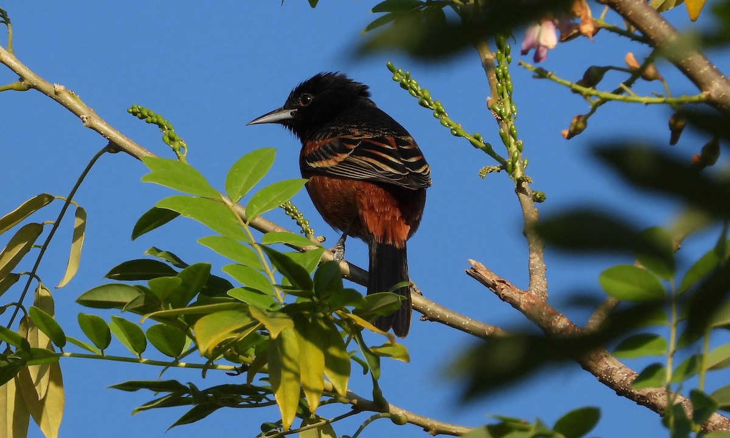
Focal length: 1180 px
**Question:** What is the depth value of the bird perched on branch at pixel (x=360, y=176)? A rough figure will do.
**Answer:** 0.56 meters or so.

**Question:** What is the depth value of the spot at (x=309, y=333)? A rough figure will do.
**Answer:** 0.32 meters or so.

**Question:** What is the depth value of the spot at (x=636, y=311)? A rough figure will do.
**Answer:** 0.24 meters or so.

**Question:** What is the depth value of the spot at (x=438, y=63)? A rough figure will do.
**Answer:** 0.24 meters or so.

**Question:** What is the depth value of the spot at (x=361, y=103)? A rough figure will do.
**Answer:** 0.70 meters or so.

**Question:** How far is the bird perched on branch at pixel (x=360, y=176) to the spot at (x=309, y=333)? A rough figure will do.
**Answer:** My estimate is 0.24 meters.

